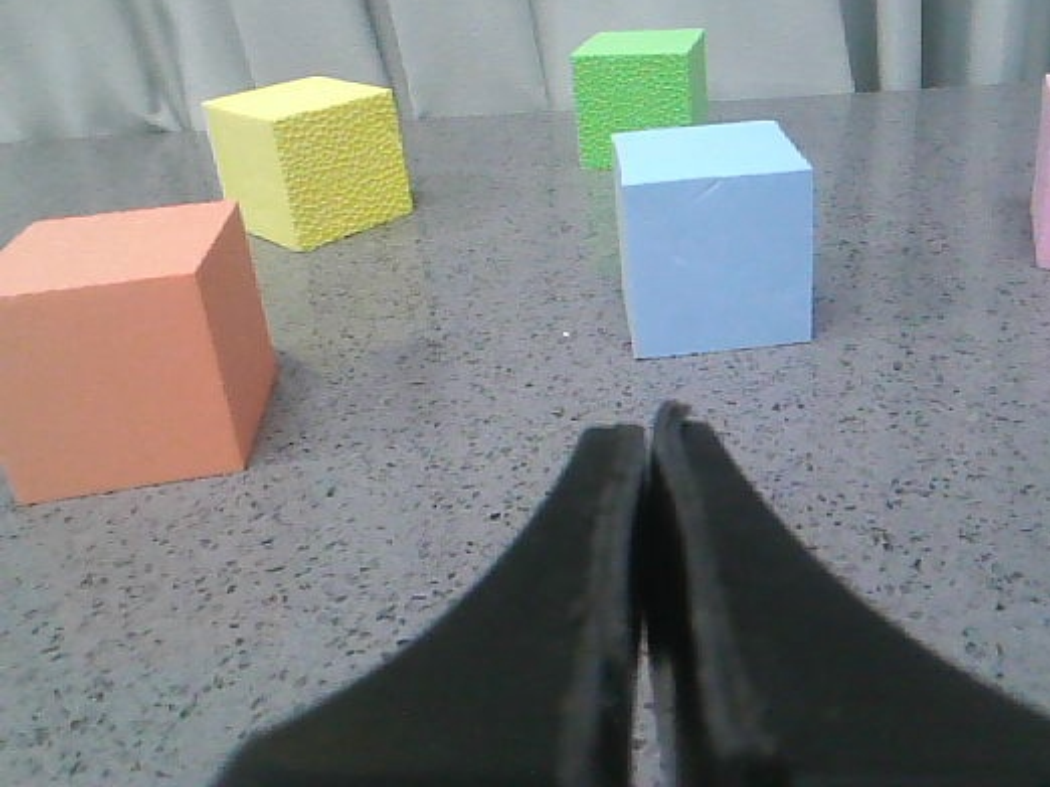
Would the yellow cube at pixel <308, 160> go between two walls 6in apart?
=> Yes
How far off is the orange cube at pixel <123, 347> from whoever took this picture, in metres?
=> Around 0.260m
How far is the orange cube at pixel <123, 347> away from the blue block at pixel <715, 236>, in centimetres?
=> Around 16.9cm
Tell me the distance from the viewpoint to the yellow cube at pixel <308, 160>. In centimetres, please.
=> Around 42.6cm
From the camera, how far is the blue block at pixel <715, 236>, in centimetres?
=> Around 31.0cm
